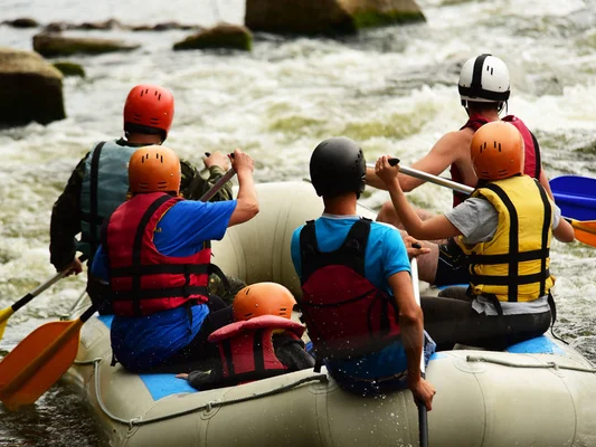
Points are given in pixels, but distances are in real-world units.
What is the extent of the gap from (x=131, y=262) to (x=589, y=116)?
1228cm

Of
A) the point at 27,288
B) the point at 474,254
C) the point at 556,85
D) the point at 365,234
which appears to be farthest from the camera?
the point at 556,85

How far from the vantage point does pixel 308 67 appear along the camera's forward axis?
1026 inches

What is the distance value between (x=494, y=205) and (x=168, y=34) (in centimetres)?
2570

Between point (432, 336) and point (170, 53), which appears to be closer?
point (432, 336)

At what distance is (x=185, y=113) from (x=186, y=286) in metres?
14.7

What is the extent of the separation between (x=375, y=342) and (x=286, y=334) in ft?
3.99

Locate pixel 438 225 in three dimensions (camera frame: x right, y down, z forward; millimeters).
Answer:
(502, 6, 7594)

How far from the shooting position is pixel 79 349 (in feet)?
32.1

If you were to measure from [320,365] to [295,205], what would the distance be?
12.1 feet

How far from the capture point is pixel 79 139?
837 inches

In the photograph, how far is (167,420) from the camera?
25.3ft

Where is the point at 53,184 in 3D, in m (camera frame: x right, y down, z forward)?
(-2.11, -0.33, 18.36)

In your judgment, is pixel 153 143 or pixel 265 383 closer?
pixel 265 383

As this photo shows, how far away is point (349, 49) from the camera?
2786cm

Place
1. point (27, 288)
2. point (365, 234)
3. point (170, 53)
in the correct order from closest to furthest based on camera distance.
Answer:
point (365, 234) → point (27, 288) → point (170, 53)

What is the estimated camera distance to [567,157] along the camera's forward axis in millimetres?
17894

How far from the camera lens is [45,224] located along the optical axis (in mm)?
16732

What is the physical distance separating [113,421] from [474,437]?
1777 millimetres

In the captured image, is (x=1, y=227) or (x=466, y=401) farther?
(x=1, y=227)

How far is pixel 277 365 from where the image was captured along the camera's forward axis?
795cm

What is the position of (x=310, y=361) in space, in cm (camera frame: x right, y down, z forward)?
(5, 52, 802)

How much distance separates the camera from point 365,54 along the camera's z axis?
89.4 ft
